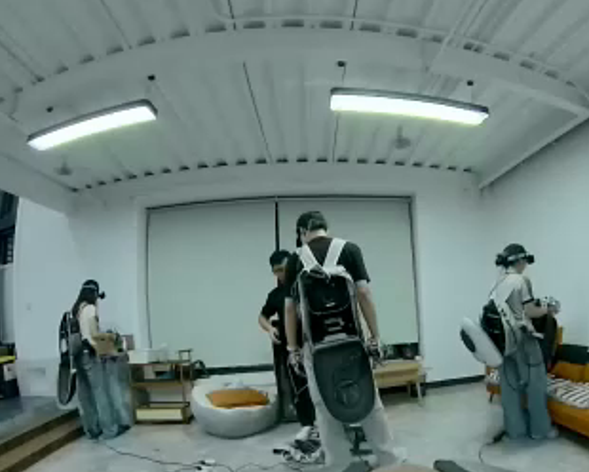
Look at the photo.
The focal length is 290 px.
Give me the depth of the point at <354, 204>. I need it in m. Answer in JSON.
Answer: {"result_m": 4.02}
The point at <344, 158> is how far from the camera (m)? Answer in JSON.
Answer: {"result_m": 3.81}
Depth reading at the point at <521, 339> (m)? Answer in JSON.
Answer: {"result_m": 1.49}
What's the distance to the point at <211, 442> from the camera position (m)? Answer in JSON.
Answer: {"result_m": 2.33}
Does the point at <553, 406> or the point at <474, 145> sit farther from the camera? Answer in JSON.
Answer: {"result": "point at <474, 145>"}
